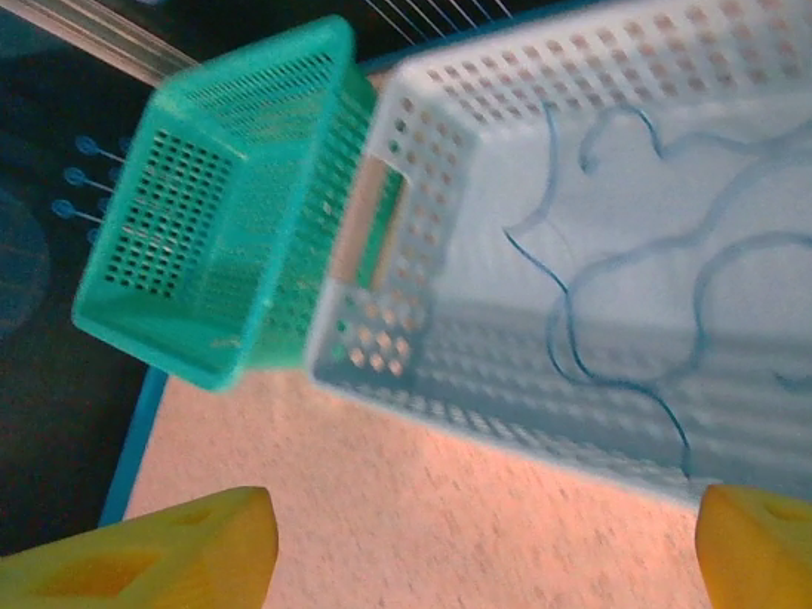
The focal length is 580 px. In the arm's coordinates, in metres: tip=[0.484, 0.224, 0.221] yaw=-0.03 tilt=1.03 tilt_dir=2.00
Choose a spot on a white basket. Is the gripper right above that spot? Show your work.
White basket: pixel (743, 51)
Going straight down, the gripper lands at: (775, 535)
Error right in the image ~ 0.039 m, ignoring height (the point only appears left of the landing spot because of the viewpoint)
Error up in the image ~ 0.207 m
Image right, in the arm's axes = (cos(yaw), sin(yaw)) = (cos(-0.03), sin(-0.03)) = (1.000, -0.030)
Image up, in the arm's axes = (-sin(yaw), cos(yaw)) = (0.030, 1.000)
Move = error right * image right + error up * image up = 0.039 * (1.000, -0.030) + 0.207 * (0.030, 1.000) = (0.045, 0.206) m
Target = tip + move = (0.484, 0.224) + (0.045, 0.206) = (0.529, 0.430) m
Length of the move = sqrt(0.045**2 + 0.206**2) = 0.211 m
Lined up (within 0.02 m)? 0.211 >= 0.02, so no
